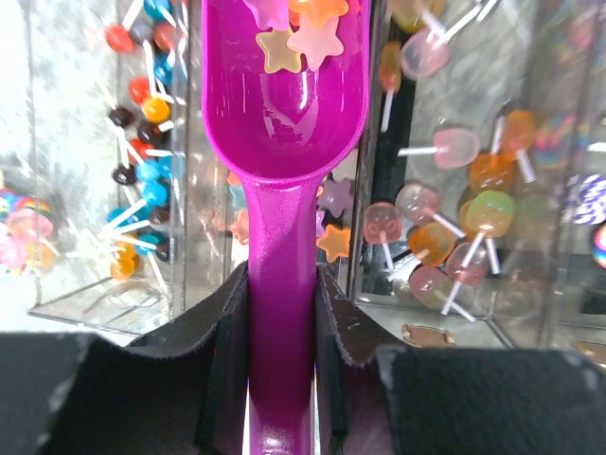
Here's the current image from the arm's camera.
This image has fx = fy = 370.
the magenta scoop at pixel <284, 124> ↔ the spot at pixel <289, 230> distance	3.9 cm.
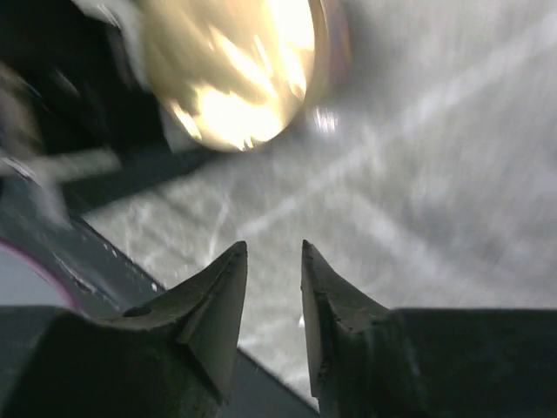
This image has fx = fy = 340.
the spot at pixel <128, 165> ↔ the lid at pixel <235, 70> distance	6.3 cm.
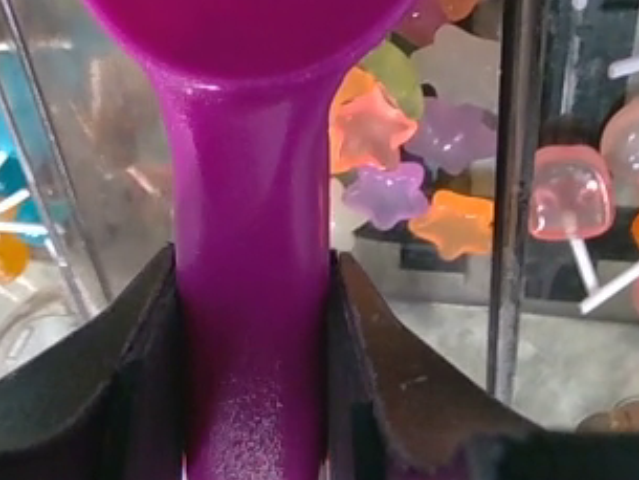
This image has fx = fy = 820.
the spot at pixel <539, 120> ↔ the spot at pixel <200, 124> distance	9.2 cm.
